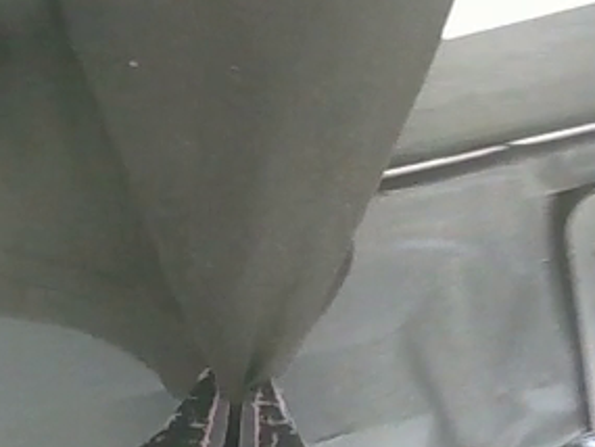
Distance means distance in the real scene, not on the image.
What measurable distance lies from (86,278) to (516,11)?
0.404 ft

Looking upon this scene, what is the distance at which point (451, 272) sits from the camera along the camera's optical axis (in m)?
0.204

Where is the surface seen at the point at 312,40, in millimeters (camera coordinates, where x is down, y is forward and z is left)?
(-41, 185, -4)

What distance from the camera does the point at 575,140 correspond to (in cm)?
20.3

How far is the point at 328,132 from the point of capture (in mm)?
187

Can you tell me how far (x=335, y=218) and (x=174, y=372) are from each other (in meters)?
0.057

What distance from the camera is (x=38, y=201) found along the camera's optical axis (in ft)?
0.617

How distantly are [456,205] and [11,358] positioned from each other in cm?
11.7

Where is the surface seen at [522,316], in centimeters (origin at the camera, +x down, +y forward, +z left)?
(2.5, 20.7, -5.9)

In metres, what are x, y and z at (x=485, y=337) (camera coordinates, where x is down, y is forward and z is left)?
(0.030, 0.207, -0.049)

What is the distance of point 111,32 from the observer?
0.181 meters

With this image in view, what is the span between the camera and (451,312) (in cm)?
20.6

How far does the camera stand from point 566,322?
0.207 metres

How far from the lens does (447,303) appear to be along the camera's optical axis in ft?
0.673

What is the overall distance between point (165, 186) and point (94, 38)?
0.037 metres

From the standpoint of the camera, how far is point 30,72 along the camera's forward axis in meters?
0.184
